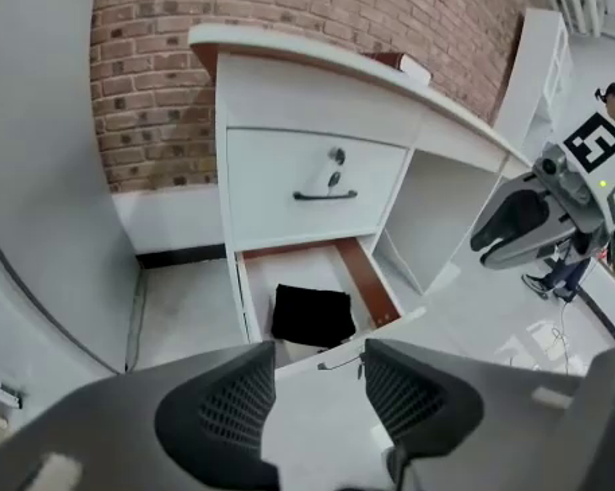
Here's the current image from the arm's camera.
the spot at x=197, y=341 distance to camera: 64 centimetres
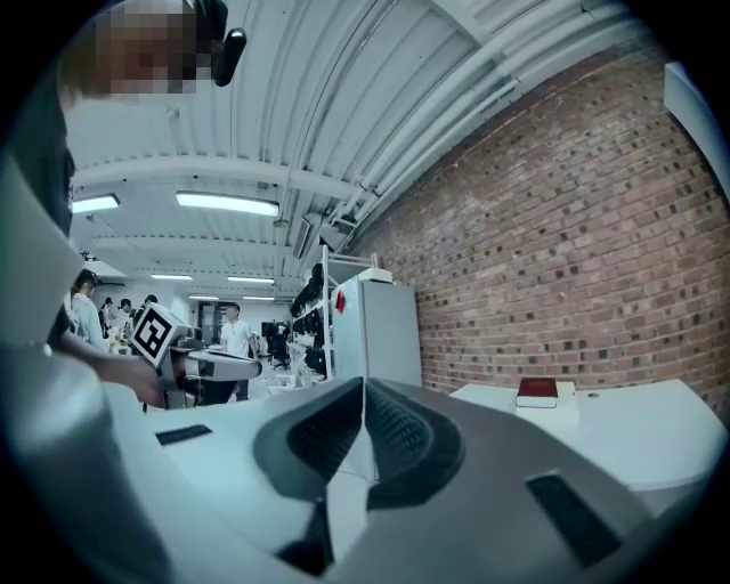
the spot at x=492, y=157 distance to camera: 87 centimetres
